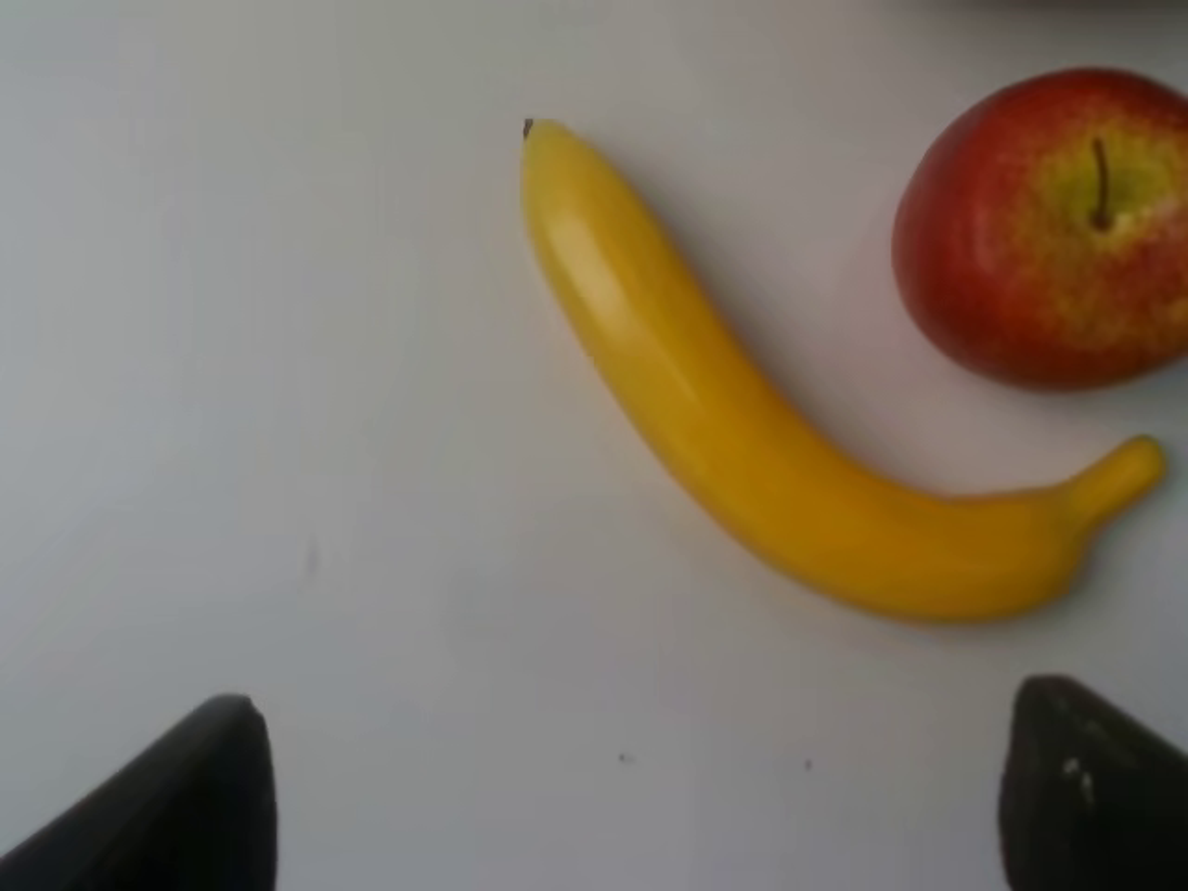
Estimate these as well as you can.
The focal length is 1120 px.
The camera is 32 cm above the work surface.
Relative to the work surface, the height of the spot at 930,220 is 5 cm.
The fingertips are 19 cm off the work surface.
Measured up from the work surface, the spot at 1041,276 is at 7 cm.
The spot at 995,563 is 4 cm above the work surface.
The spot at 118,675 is 0 cm above the work surface.
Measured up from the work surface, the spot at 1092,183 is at 7 cm.
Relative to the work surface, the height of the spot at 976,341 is 5 cm.
